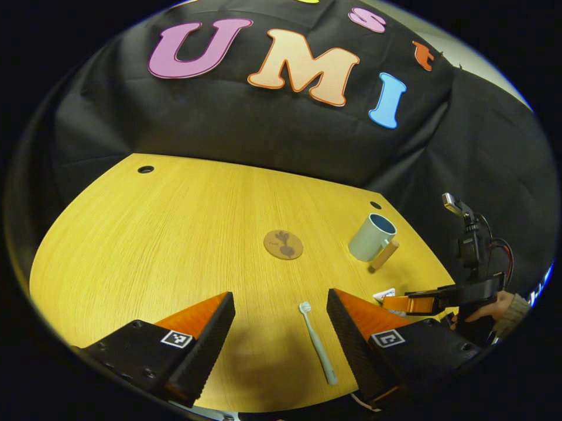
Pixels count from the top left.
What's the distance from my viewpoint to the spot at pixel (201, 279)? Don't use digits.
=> twenty-five centimetres
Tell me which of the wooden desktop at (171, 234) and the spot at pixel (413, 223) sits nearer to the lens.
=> the wooden desktop at (171, 234)
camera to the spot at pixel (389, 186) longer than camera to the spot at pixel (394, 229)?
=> yes
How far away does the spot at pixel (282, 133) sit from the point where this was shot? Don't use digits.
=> fifty-nine centimetres
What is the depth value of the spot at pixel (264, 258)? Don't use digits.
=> thirty-three centimetres
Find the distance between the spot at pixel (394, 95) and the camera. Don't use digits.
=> fifty-three centimetres
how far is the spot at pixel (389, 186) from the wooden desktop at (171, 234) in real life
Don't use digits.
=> ninety-nine centimetres
